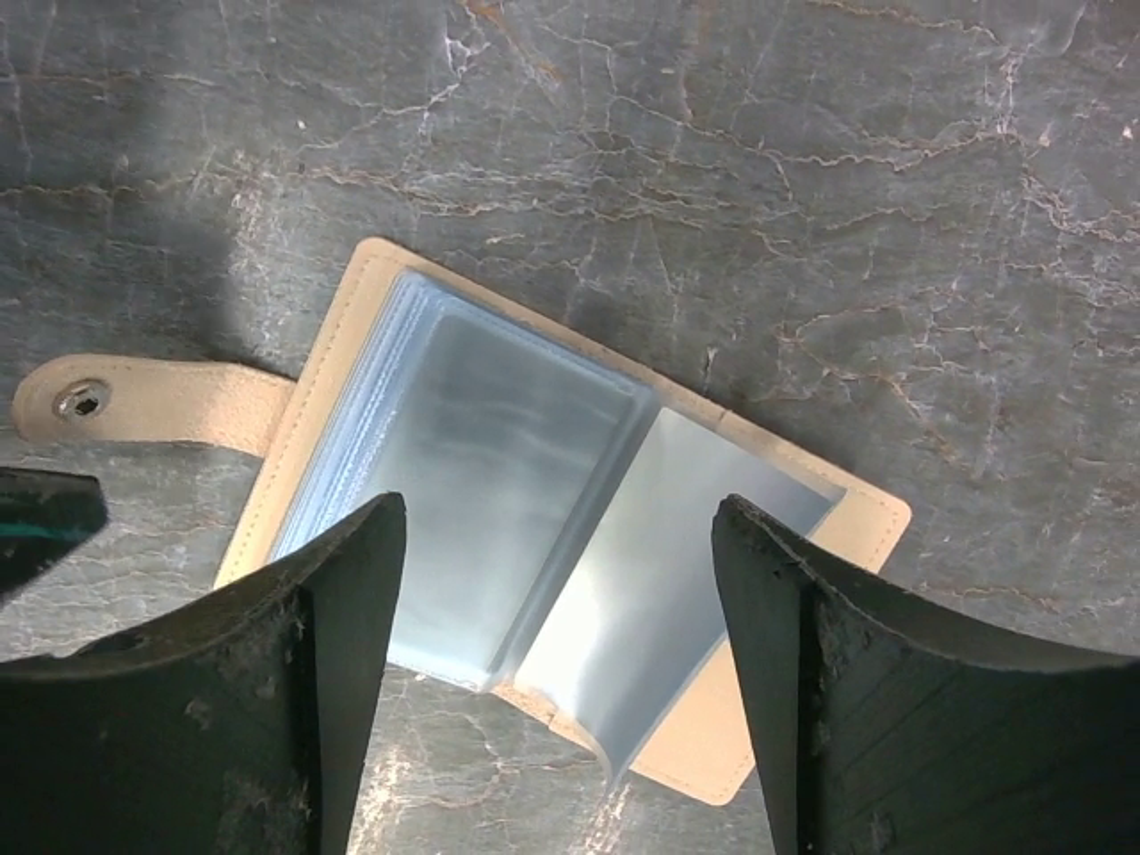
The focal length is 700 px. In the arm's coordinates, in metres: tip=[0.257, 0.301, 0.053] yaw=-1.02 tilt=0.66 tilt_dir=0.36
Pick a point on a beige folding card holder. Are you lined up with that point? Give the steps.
Beige folding card holder: pixel (84, 396)
Going straight down, the gripper lands at: (535, 463)
Offset right in the picture: about -0.109 m
Offset up in the picture: about 0.021 m
Picture right, in the arm's axes = (cos(yaw), sin(yaw)) = (cos(-1.02), sin(-1.02)) = (0.523, -0.852)
Picture up, in the arm's axes = (-sin(yaw), cos(yaw)) = (0.852, 0.523)
Move = offset right * picture right + offset up * picture up = -0.109 * (0.523, -0.852) + 0.021 * (0.852, 0.523) = (-0.039, 0.104) m
Target = tip + move = (0.257, 0.301) + (-0.039, 0.104) = (0.218, 0.405) m
Distance to move = sqrt((-0.039)^2 + 0.104^2) = 0.111 m
Lined up (within 0.02 m)? 0.111 >= 0.02, so no
